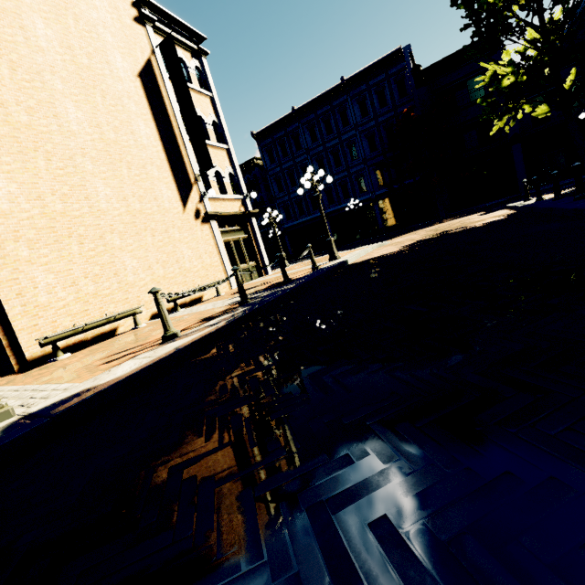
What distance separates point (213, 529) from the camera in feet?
3.70

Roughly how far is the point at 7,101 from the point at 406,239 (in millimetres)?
13575

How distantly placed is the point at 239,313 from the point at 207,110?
12944mm

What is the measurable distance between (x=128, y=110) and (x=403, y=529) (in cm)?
1315

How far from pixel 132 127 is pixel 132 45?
11.5 ft

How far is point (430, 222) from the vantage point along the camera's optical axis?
21812 millimetres

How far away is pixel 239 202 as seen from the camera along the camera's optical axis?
14695 mm

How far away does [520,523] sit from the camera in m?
0.84

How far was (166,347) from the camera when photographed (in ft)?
13.7

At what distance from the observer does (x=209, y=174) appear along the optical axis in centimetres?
1319

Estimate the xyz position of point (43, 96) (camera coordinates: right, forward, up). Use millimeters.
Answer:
(-6832, 8023, 5378)

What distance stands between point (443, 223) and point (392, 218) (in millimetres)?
10276

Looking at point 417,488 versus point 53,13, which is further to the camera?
point 53,13

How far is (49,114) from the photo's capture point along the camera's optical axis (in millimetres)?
8078

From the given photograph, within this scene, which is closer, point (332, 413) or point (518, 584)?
point (518, 584)

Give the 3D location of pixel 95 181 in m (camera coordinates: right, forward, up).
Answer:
(-5.92, 8.79, 3.34)

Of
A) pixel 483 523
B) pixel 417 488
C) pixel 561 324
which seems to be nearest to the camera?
pixel 483 523

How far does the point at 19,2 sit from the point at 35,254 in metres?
7.07

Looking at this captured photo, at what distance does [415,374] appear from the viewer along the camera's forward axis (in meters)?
1.80

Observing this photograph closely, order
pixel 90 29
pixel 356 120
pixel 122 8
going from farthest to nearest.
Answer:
pixel 356 120, pixel 122 8, pixel 90 29

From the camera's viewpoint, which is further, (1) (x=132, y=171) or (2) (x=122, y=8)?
(2) (x=122, y=8)

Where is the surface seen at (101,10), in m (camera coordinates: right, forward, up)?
(-6.53, 10.02, 9.66)

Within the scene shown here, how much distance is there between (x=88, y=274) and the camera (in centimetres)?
816
